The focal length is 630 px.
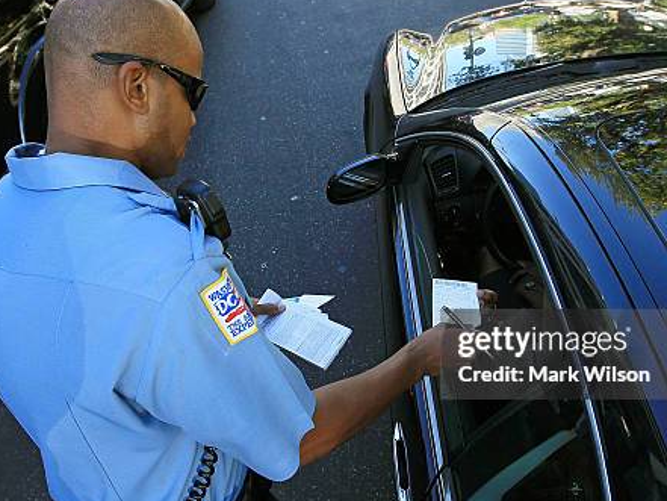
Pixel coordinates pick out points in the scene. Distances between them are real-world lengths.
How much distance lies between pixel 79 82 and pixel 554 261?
993mm

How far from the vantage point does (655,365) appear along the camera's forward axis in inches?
41.7

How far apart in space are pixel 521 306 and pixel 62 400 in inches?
50.8

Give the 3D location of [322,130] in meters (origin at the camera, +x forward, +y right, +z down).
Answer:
(4.24, -0.07, -0.80)

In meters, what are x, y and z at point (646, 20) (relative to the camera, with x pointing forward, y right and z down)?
(2.96, 1.48, -1.09)

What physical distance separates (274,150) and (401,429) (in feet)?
8.61

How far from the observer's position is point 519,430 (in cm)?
143

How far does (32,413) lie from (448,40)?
2746 millimetres

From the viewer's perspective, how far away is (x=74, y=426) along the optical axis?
112 centimetres

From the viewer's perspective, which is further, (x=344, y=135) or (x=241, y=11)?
(x=241, y=11)

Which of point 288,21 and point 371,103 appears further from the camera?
point 288,21

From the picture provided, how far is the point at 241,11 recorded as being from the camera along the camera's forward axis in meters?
5.69

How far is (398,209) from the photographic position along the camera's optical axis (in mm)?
2287

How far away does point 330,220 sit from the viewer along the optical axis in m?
3.59

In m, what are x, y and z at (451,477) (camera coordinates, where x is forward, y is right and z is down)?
(1.51, 0.28, 0.55)

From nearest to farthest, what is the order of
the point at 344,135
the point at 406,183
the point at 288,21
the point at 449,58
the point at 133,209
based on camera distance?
1. the point at 133,209
2. the point at 406,183
3. the point at 449,58
4. the point at 344,135
5. the point at 288,21

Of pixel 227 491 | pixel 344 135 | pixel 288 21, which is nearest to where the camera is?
pixel 227 491

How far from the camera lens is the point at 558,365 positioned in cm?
135

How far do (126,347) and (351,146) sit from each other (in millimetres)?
3195

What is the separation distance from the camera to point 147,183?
1.21 m

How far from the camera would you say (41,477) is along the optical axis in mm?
2591

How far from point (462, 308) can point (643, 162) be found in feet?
1.96

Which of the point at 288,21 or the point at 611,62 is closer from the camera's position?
the point at 611,62
